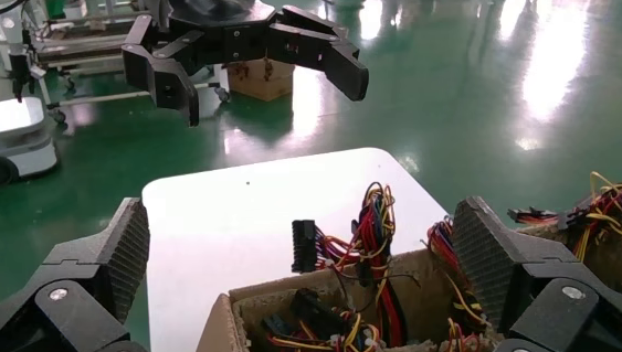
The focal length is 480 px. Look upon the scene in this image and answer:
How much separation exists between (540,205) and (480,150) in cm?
48.7

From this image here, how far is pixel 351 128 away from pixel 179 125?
979 millimetres

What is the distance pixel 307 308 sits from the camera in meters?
0.402

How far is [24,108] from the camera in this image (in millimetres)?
2263

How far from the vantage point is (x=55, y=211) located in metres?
2.046

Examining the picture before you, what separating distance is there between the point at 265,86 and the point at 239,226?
84.10 inches

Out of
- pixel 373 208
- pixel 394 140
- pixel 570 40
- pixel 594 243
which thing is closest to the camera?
pixel 373 208

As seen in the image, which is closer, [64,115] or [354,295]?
[354,295]

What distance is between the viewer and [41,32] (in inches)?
119.50

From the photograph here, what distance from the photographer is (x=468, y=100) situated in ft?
9.963

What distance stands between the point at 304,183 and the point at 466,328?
618 mm

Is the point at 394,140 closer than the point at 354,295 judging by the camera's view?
No

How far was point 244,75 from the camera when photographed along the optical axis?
3.003m

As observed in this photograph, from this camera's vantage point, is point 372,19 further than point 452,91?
Yes

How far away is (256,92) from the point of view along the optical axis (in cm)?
300.3

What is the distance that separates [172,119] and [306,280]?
2551 millimetres

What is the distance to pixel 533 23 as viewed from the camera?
443.1 cm

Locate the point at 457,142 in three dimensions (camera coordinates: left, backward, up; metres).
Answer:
(-0.756, -2.586, 0.171)

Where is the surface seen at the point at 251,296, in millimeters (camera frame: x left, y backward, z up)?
(51, -405, -102)

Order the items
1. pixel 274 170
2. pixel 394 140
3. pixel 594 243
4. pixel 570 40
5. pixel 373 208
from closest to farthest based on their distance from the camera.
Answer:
pixel 373 208
pixel 594 243
pixel 274 170
pixel 394 140
pixel 570 40

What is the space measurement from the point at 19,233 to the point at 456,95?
254.6 centimetres

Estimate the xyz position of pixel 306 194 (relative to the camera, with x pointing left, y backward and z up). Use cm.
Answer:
(1.1, -100.7, -3.9)

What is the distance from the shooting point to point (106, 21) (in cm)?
339.5
